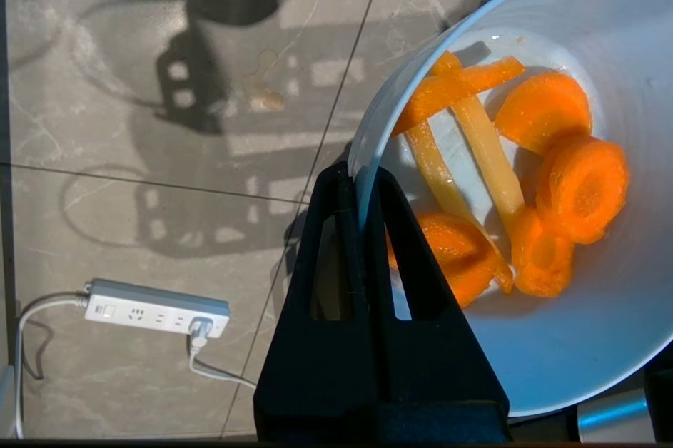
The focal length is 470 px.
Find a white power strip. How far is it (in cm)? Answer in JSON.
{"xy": [129, 304], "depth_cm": 67.7}
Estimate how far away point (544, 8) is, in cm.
12.0
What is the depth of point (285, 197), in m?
0.669
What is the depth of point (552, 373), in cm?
14.2
